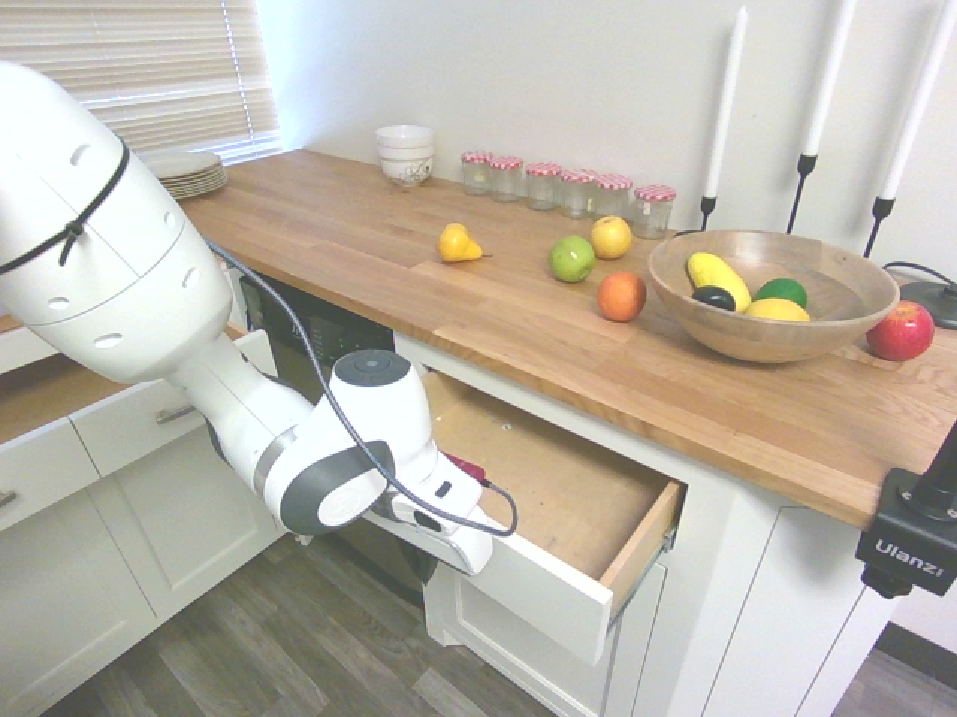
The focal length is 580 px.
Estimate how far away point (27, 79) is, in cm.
27.4
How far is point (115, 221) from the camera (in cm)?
29.8
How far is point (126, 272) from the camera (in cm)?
30.7
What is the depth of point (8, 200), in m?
0.27
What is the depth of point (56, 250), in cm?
28.5
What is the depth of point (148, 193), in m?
0.32
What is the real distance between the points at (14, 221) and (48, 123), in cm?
4.9
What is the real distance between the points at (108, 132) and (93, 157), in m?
0.03
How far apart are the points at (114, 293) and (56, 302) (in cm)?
2.7
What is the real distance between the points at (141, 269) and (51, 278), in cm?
4.0
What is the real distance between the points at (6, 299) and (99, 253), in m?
0.06
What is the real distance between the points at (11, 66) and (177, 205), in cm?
9.3
